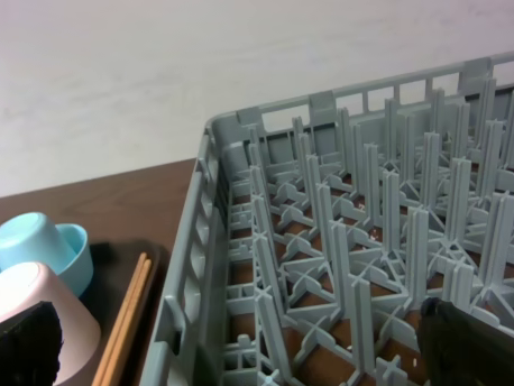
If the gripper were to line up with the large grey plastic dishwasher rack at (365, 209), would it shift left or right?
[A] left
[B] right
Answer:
B
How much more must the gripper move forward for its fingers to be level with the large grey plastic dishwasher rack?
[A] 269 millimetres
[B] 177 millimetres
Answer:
A
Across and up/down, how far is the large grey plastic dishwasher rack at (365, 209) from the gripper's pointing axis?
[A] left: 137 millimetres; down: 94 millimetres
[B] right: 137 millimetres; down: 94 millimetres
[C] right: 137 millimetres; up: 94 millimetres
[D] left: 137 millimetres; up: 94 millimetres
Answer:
B
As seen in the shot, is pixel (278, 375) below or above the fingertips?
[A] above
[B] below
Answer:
B
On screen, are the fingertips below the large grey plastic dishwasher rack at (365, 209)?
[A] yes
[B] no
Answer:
A
